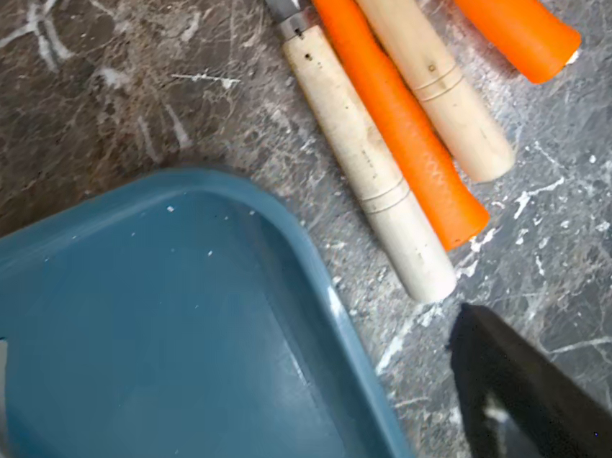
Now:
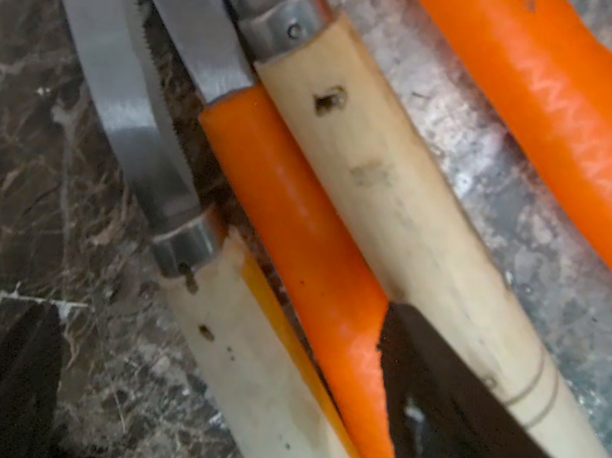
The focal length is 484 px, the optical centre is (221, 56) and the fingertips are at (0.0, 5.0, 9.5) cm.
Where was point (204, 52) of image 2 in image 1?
out of view
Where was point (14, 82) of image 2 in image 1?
out of view
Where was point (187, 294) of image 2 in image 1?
[299, 40]
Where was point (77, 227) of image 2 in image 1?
[237, 37]
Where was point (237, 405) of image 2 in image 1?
[323, 89]
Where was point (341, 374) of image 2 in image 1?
[367, 88]
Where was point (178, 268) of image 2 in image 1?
[294, 32]
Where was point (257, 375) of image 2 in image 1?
[332, 75]
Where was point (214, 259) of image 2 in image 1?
[309, 29]
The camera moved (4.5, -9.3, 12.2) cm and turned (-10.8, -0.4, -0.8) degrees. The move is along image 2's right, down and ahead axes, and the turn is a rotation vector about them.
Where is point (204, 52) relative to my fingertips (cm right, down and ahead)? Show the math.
Same point in image 1: out of view, so can't triangulate
Depth ≈ 10.0 cm
Right of the camera = (x - centre x) × depth / focal length = (204 - 221) × 10.0 / 484 = -0.4 cm
Down from the camera = (y - centre y) × depth / focal length = (52 - 56) × 10.0 / 484 = -0.1 cm
Offset = (right, down, depth) - fingertips = (-0.4, -0.1, 10.0) - (0.0, 5.0, 9.5) = (-0.4, -5.1, 0.5) cm
Is that point where the fingertips would close? no
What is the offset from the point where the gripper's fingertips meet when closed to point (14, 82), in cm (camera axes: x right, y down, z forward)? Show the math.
Same point in image 1: out of view, so can't triangulate
Depth ≈ 11.0 cm
Right of the camera = (x - centre x) × depth / focal length = (14 - 221) × 11.0 / 484 = -4.7 cm
Down from the camera = (y - centre y) × depth / focal length = (82 - 56) × 11.0 / 484 = 0.6 cm
Offset = (right, down, depth) - fingertips = (-4.7, 0.6, 11.0) - (0.0, 5.0, 9.5) = (-4.7, -4.4, 1.5) cm
Is that point where the fingertips would close? no
